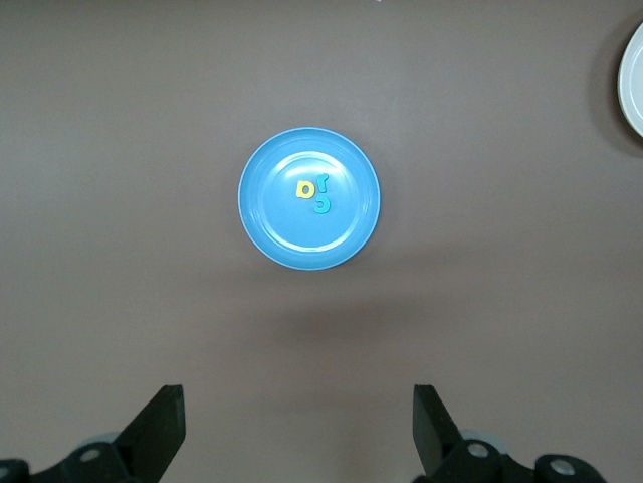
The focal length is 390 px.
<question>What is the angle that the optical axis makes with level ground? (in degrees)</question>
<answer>81 deg</answer>
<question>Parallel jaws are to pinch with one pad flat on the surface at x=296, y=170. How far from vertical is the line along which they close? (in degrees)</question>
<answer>1 deg</answer>
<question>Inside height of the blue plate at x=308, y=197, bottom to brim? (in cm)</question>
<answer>1.9 centimetres</answer>
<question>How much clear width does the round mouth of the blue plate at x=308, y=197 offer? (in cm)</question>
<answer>18.7 centimetres</answer>
